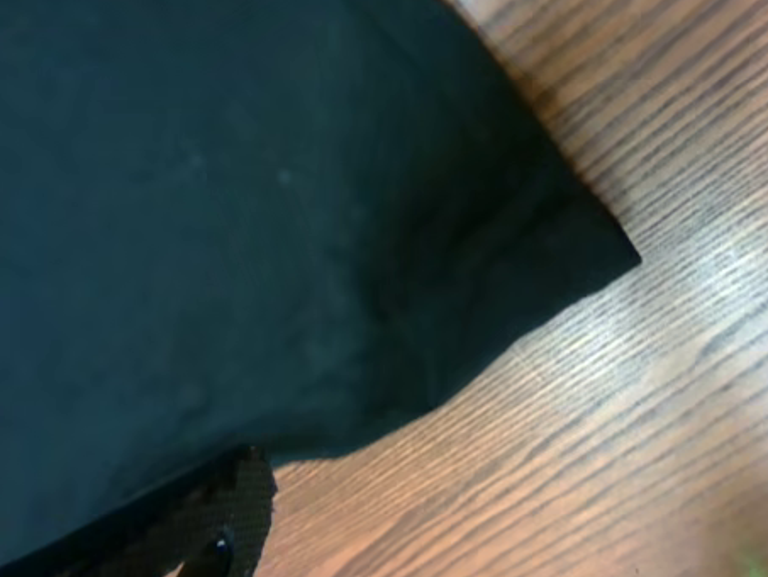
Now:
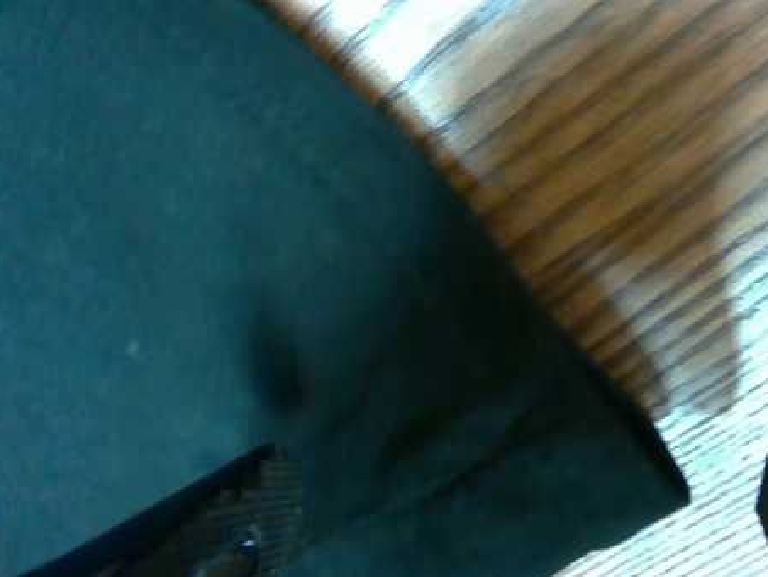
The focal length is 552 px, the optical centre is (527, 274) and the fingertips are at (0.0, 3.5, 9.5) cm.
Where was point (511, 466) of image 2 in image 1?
[533, 237]
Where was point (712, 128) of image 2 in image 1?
[655, 23]
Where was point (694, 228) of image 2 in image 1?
[643, 91]
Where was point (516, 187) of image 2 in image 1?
[534, 63]
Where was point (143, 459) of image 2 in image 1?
[287, 260]
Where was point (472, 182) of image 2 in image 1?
[506, 60]
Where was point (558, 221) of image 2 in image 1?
[560, 86]
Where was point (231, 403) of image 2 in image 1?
[347, 213]
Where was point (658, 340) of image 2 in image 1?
[624, 167]
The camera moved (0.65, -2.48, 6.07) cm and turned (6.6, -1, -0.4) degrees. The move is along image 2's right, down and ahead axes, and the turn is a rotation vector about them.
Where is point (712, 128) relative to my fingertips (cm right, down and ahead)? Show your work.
Match in image 1: (655, 23)
Lens distortion: small
Without the rotation = (655, 23) rotated by (-6.6, 1, 0.4) degrees = (661, 96)
Parallax in x = 661 - 712 = -51 px
Pixels from centre = 661 - 527 = 134 px
Depth = (focal length · move right - pixels from centre · move ahead) / parallax = (552 · 0.65 - 134 · 6.07) / (-51) = (358.8 - 813.38) / (-51) = -454.58 / (-51) = 8.9 cm
Right of the camera = (x - centre x) · depth / focal length = (712 - 527) · 8.9 / 552 = 3.0 cm
Down from the camera = (y - centre y) · depth / focal length = (128 - 274) · 8.9 / 552 = -2.4 cm
Offset = (right, down, depth) - fingertips = (3.0, -2.4, 8.9) - (0.0, 3.5, 9.5) = (3.0, -5.9, -0.6) cm
Between the fingers? no
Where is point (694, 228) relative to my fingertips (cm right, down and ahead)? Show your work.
Match in image 1: (643, 91)
Lens distortion: small
Without the rotation = (643, 91) rotated by (-6.6, 1, 0.4) degrees = (650, 160)
Parallax in y = 160 - 228 = -68 px
Pixels from centre = 160 - 274 = -114 px
Depth = (focal length · move down - pixels from centre · move ahead) / parallax = (552 · (-2.48) - (-114) · 6.07) / (-68) = (-1368.96 - (-691.98)) / (-68) = -676.98 / (-68) = 10.0 cm
Right of the camera = (x - centre x) · depth / focal length = (694 - 527) · 10.0 / 552 = 3.0 cm
Down from the camera = (y - centre y) · depth / focal length = (228 - 274) · 10.0 / 552 = -0.8 cm
Offset = (right, down, depth) - fingertips = (3.0, -0.8, 10.0) - (0.0, 3.5, 9.5) = (3.0, -4.3, 0.5) cm
Between the fingers? no
